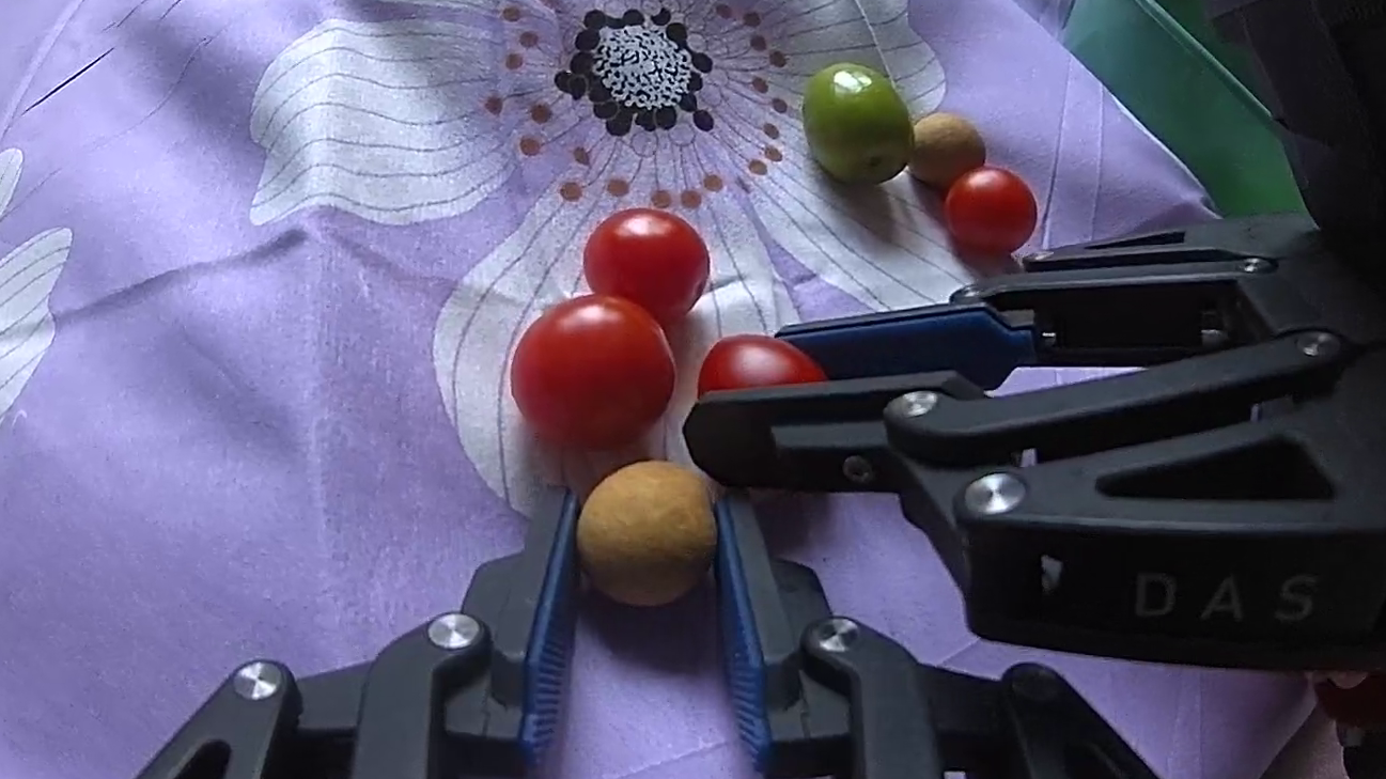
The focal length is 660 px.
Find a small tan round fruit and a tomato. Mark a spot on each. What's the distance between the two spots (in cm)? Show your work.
Small tan round fruit: pixel (649, 526), depth ~ 10.2 cm
Tomato: pixel (595, 367), depth ~ 11.9 cm
Difference in the image plane ~ 2.7 cm
Depth difference = 11.9 - 10.2 = 1.7 cm
Distance = sqrt(difference in the image plane**2 + depth difference**2) = sqrt(2.7**2 + 1.7**2) = 3.2 cm
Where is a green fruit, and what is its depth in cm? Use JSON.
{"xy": [856, 121], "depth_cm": 16.9}
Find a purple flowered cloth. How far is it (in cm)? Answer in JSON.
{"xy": [191, 266], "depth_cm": 12.0}
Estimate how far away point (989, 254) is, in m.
0.175
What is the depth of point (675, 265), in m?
0.143
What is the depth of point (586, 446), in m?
0.124
